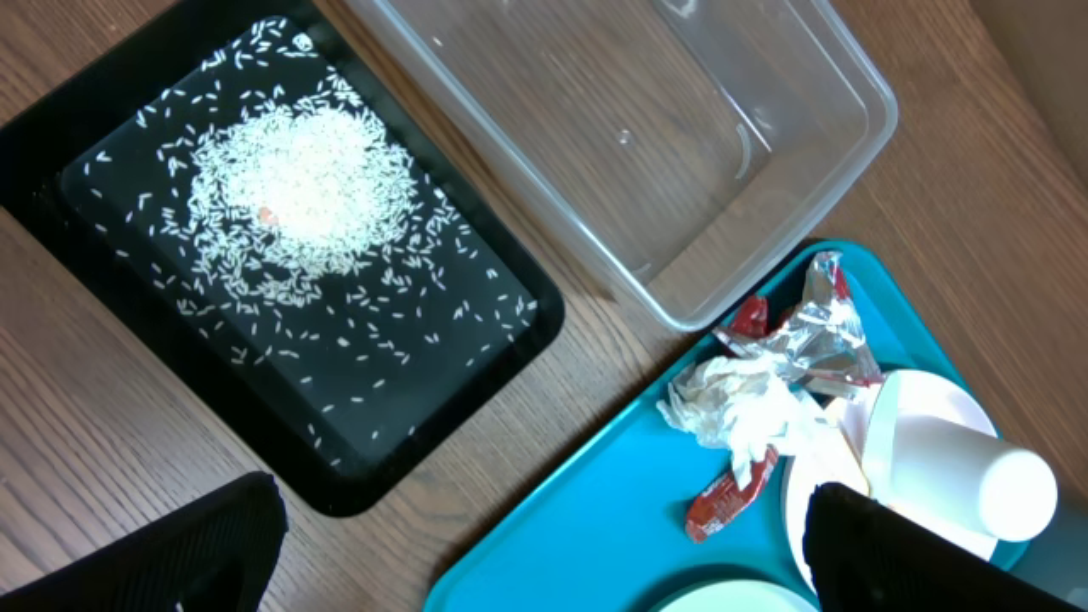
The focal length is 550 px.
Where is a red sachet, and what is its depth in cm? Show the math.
Position in the image: (719, 502)
Opposite edges: (686, 533), (776, 452)
Apparent size = √((776 - 686)² + (533 - 452)²) = 121 px
Real size ≈ 8.3 cm
Distance from the camera = focal length · real size / apparent size = 550 · 8.3 / 121 = 37.7 cm
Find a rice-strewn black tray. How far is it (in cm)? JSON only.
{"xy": [349, 376], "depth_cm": 34.4}
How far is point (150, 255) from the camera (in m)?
0.321
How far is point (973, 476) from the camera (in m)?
0.336
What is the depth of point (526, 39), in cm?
36.4
